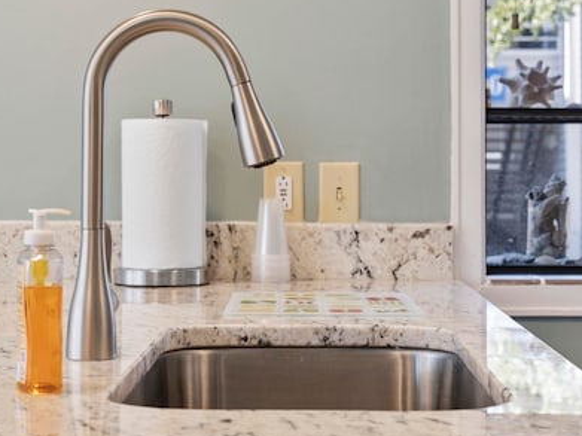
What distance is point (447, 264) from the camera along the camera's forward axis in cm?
167

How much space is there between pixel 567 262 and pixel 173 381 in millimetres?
1019

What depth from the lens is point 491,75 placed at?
1.86m

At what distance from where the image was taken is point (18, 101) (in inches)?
67.2

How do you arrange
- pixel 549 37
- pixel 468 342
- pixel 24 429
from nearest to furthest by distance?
pixel 24 429 → pixel 468 342 → pixel 549 37

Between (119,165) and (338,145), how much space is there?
0.44 m

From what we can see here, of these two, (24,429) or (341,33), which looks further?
(341,33)

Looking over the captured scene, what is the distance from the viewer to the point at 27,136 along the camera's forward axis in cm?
171

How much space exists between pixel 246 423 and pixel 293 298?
2.32 feet

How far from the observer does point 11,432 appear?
0.69 meters

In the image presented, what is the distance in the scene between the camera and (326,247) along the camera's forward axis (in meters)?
1.67

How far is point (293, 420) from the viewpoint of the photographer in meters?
0.73

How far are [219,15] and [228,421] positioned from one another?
112 centimetres

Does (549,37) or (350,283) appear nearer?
(350,283)

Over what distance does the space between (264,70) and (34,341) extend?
990 millimetres

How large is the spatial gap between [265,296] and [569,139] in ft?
2.89

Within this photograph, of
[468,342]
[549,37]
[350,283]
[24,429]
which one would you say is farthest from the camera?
[549,37]

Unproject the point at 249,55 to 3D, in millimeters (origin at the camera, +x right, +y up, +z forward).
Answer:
(-82, 320, 1691)

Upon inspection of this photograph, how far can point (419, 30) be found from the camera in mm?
1692

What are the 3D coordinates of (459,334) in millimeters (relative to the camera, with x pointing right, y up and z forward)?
(218, -150, 1128)

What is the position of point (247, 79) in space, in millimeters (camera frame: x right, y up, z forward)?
(-48, 153, 947)

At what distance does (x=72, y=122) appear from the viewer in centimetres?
171
